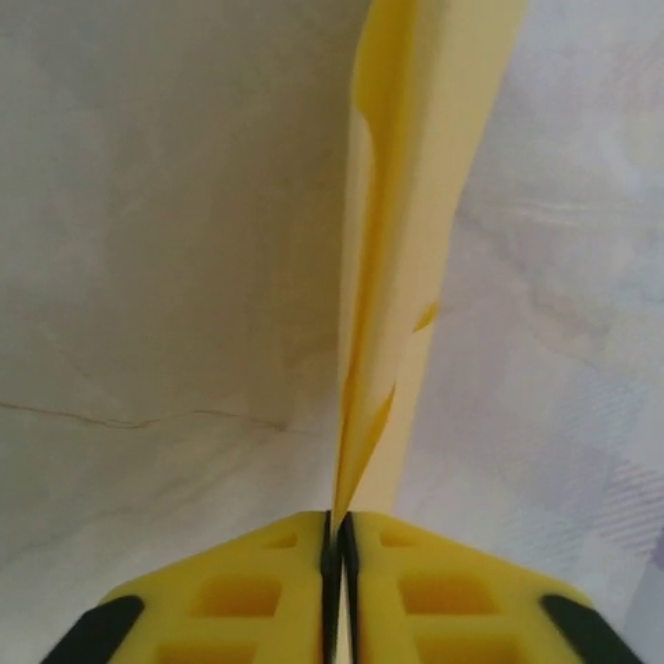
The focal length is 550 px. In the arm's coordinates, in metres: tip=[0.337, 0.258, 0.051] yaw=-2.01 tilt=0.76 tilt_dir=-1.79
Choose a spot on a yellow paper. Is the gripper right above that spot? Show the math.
Yellow paper: at (430, 56)
Spot straight below the gripper: (215, 452)
Error right in the picture ~ 0.067 m
Error up in the picture ~ 0.087 m
Picture right, in the arm's axes = (cos(yaw), sin(yaw)) = (cos(-2.01), sin(-2.01)) = (-0.425, -0.905)
Picture up, in the arm's axes = (-sin(yaw), cos(yaw)) = (0.905, -0.425)
Move = error right * picture right + error up * picture up = 0.067 * (-0.425, -0.905) + 0.087 * (0.905, -0.425) = (0.050, -0.098) m
New position = tip + move = (0.337, 0.258) + (0.050, -0.098) = (0.387, 0.160) m
Distance to move = sqrt(0.050**2 + (-0.098)**2) = 0.110 m
Lined up (within 0.02 m)? 0.110 >= 0.02, so no
